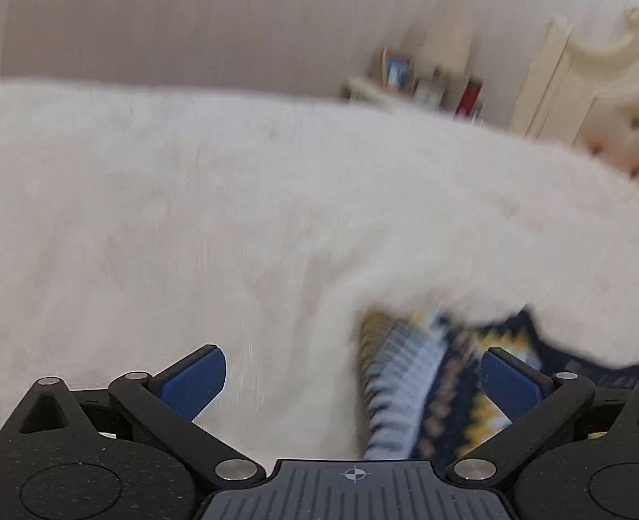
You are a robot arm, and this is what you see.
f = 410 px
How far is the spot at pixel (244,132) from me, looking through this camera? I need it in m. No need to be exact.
0.44 metres.
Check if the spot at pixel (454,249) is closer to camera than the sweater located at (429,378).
No.
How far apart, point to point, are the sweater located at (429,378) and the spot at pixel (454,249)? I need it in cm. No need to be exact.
19 centimetres.
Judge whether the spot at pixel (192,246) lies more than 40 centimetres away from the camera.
No.
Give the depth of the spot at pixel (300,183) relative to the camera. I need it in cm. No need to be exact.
39 centimetres.
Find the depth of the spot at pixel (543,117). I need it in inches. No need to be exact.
45 inches.
